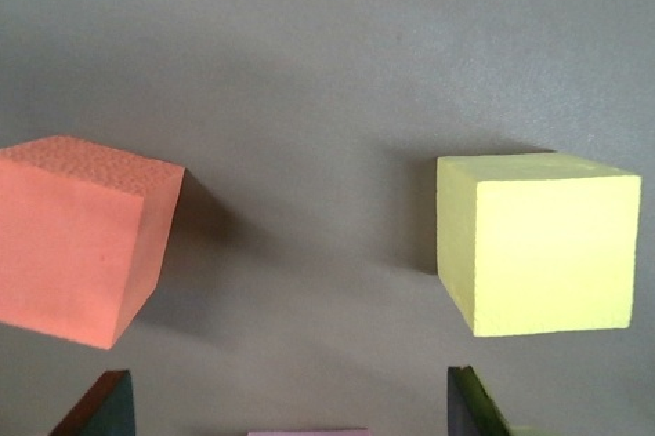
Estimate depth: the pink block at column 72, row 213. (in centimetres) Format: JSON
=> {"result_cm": 18.9}
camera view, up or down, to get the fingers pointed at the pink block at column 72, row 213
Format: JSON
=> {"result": "up"}
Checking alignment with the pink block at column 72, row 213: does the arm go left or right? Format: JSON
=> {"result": "left"}
